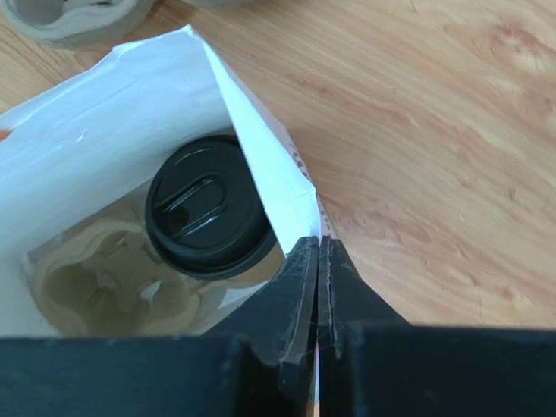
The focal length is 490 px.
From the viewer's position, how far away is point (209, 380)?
33 mm

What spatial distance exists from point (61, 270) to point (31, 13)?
0.187 meters

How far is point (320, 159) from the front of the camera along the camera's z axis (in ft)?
1.307

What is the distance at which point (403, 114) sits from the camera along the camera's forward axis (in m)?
0.389

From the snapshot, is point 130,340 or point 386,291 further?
point 386,291

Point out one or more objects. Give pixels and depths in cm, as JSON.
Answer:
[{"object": "black sip lid", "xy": [208, 205], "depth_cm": 29.2}]

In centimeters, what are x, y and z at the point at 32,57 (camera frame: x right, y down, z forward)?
(-19.9, -12.4, 40.9)

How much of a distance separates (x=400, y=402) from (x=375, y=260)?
38.1cm

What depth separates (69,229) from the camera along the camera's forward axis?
39.1 centimetres

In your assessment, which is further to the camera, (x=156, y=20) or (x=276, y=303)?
(x=156, y=20)

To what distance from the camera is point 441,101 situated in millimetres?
385

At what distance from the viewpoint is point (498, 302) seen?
0.399 metres

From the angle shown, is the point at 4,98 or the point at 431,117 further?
the point at 4,98

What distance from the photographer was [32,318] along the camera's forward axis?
0.389 m

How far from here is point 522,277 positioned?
395 mm

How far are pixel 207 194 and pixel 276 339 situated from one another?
0.223 m

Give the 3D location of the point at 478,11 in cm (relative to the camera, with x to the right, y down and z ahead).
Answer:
(16.1, -15.8, 37.5)

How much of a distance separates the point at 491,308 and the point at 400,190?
0.127 metres
